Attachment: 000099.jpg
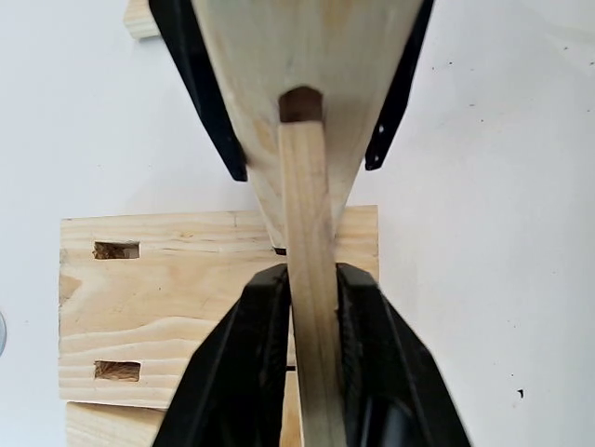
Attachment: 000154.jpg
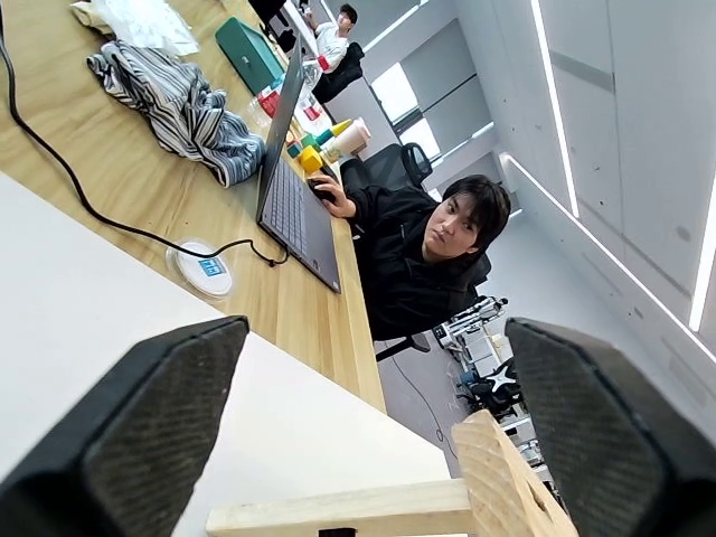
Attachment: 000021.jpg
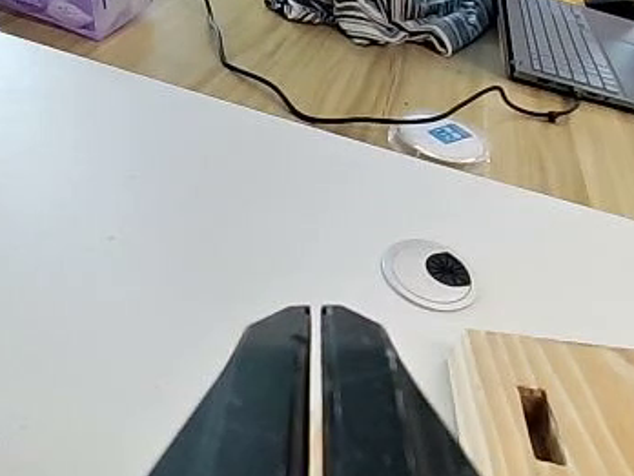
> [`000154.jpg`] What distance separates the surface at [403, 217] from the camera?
About 109.3 cm
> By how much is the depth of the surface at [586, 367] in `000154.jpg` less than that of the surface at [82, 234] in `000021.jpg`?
25.1 cm
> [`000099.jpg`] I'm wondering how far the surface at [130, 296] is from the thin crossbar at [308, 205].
About 14.2 cm
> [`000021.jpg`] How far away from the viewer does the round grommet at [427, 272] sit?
About 34.9 cm
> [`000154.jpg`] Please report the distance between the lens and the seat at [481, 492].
About 14.2 cm
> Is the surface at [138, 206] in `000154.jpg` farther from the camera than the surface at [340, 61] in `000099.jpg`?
Yes
